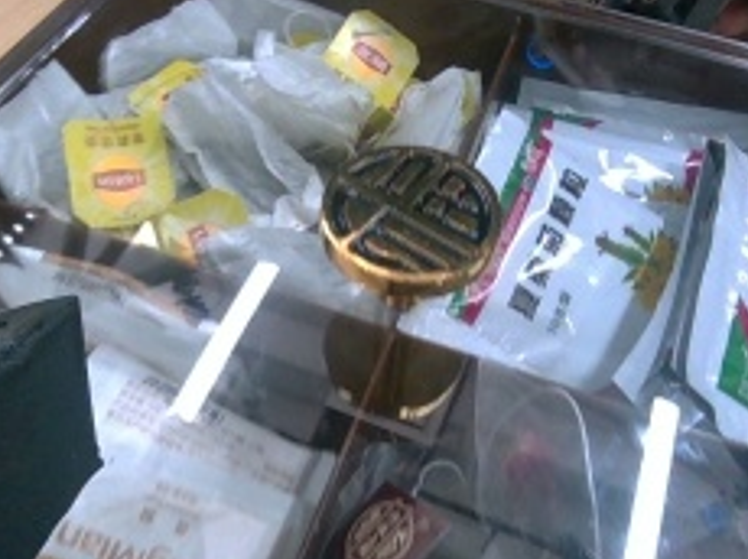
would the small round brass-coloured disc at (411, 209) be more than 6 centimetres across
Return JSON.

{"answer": false}

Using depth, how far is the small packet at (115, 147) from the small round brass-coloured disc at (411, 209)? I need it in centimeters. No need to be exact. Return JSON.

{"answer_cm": 11}

